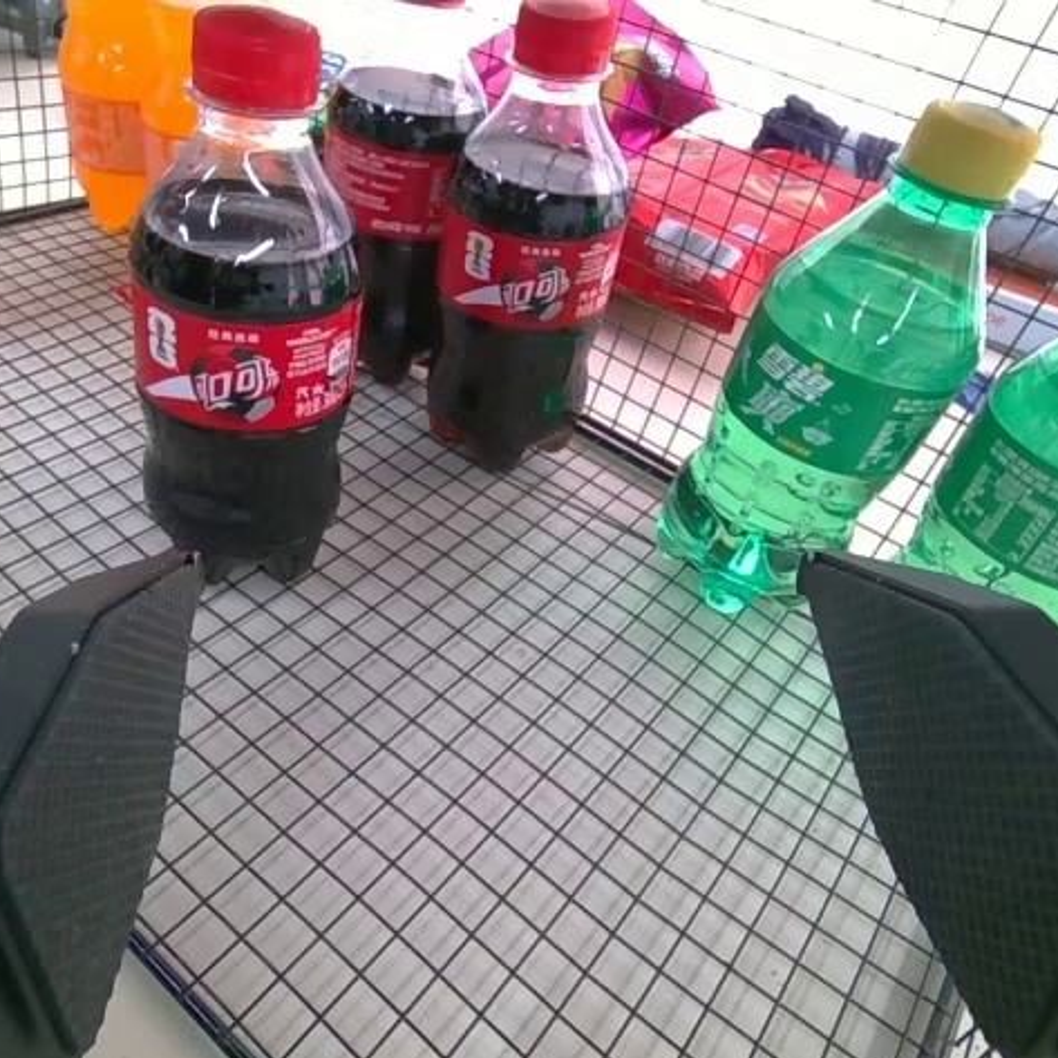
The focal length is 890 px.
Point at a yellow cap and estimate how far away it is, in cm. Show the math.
Position in the image: (969, 153)
Edges: (916, 123), (1020, 175)
Size in pixels = √((1020 − 916)² + (175 − 123)²) = 116 px
Actual size ≈ 2.8 cm
Distance = focal length × actual size / size in pixels = 890 × 2.8 / 116 = 21.5 cm
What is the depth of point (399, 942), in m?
0.209
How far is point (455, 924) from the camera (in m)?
0.215
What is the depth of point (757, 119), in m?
0.600
